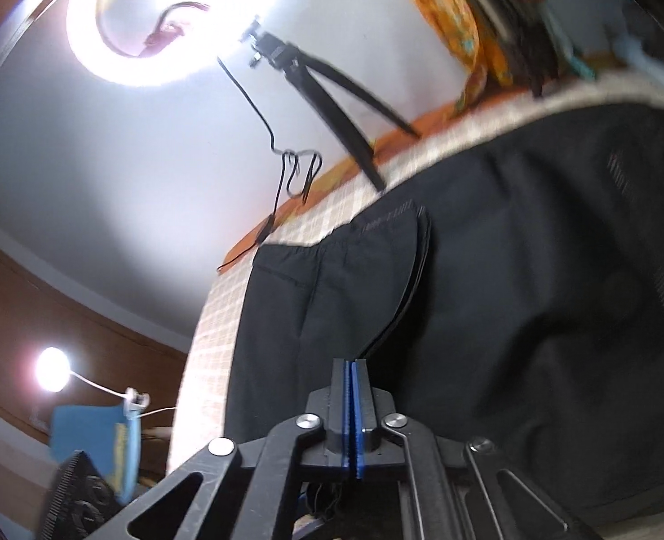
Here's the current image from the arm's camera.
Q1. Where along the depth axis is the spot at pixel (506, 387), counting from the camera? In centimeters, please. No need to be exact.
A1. 10

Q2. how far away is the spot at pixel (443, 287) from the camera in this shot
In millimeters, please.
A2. 158

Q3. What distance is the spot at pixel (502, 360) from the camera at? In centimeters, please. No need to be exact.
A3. 11

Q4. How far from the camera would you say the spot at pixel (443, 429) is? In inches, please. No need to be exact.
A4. 4

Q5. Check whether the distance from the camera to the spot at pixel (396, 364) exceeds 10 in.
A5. no

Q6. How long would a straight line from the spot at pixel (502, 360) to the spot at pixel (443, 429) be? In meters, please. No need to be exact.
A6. 0.04

